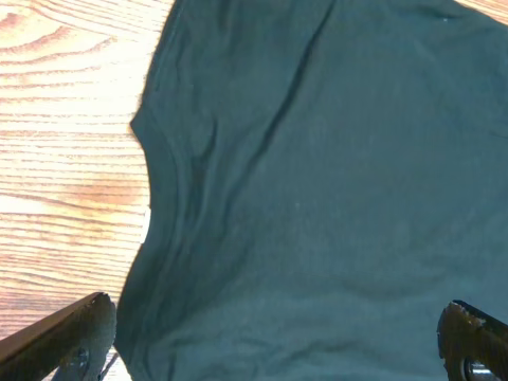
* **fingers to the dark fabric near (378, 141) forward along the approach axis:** 23.6 cm.
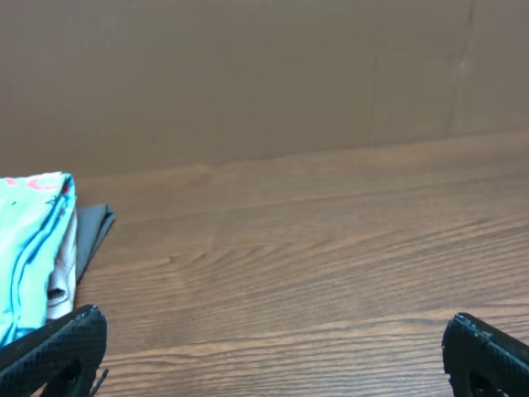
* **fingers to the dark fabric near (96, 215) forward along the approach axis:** 31.4 cm.
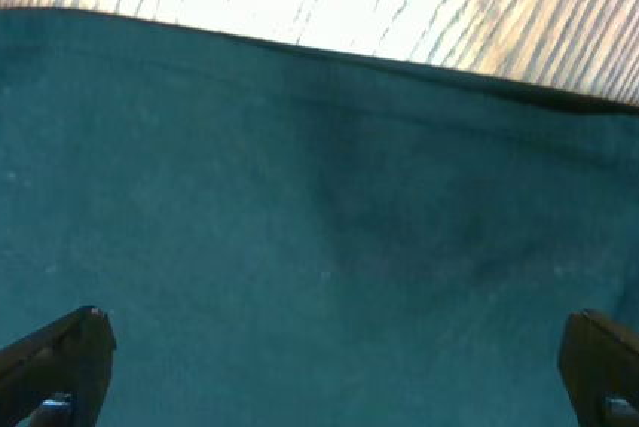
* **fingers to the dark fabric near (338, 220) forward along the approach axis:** 10.5 cm.
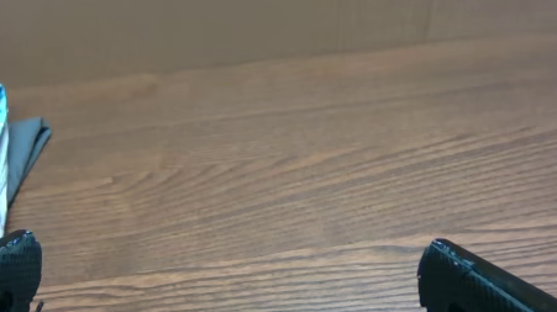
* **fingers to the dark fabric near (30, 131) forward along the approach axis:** 31.3 cm.
